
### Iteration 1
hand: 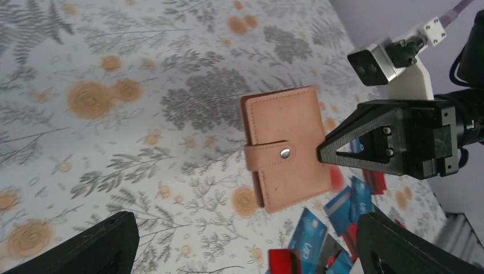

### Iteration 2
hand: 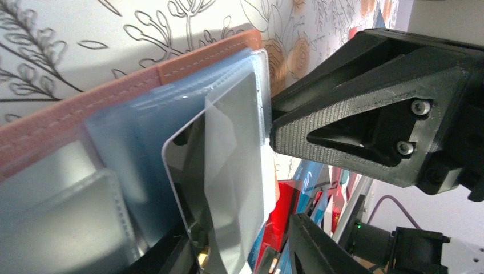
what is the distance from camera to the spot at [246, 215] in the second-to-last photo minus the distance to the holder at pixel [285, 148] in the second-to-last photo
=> 0.100 m
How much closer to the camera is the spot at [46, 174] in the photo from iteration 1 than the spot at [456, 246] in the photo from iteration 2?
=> 0.125 m
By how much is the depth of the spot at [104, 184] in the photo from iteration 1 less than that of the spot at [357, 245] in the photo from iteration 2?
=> 0.185 m
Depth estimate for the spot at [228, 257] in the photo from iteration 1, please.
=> 0.291 m
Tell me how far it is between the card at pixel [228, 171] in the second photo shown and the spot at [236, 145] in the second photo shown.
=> 0.011 m
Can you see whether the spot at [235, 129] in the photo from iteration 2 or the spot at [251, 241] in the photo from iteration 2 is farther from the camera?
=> the spot at [251, 241] in the photo from iteration 2
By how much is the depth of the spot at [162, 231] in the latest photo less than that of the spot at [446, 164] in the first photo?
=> 0.122 m
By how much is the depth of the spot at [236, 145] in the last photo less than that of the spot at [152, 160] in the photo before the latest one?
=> 0.187 m
